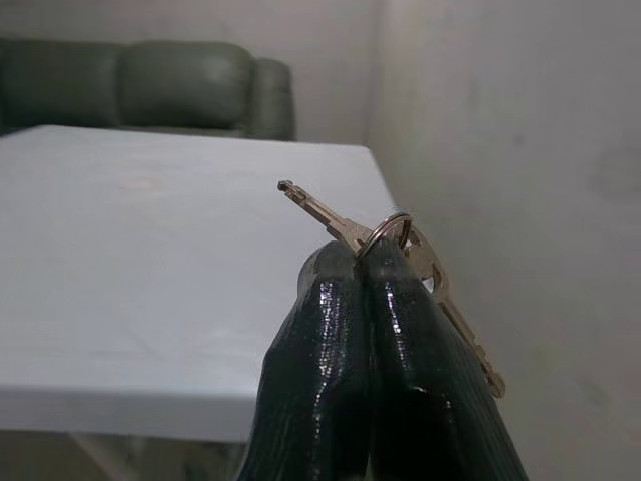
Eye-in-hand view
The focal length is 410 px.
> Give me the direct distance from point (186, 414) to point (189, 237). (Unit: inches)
9.2 in.
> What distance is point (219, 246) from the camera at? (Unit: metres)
0.420 m.
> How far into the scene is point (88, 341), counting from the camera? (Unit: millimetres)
274 mm.
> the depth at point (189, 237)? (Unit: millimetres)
433 mm.
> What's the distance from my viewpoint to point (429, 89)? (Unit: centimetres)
85.6 cm.
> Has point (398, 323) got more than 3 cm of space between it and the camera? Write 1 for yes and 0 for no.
1
